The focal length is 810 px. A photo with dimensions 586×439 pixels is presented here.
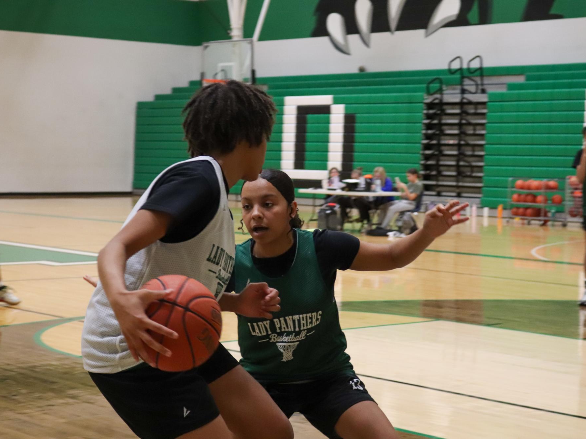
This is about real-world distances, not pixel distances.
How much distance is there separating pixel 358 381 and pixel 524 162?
52.1 ft

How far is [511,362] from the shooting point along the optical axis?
5.35 m

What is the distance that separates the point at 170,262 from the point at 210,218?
6.7 inches

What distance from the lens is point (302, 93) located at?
21.8m

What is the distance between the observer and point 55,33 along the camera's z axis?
23403 millimetres

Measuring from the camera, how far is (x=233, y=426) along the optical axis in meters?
2.74

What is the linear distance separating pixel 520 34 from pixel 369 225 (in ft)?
24.6

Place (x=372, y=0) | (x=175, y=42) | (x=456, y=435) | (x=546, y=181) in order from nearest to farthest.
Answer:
(x=456, y=435), (x=546, y=181), (x=372, y=0), (x=175, y=42)

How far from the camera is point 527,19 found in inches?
751

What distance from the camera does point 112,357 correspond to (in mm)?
2256

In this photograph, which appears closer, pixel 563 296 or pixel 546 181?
pixel 563 296

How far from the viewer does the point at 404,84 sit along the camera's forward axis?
20676 millimetres

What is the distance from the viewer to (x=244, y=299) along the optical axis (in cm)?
274

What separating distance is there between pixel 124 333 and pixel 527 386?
11.1 feet

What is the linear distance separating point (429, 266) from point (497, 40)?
10.9m

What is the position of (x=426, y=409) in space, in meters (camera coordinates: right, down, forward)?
(0.70, 0.99, 4.26)

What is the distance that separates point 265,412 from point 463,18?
738 inches

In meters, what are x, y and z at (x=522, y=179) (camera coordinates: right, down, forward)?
(5.05, -0.87, 17.87)

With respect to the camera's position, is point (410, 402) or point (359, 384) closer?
point (359, 384)

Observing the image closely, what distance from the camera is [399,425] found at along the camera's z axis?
13.0 feet

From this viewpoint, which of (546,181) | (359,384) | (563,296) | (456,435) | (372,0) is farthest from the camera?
(372,0)

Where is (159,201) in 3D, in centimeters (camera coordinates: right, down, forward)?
(-34, -5, 205)
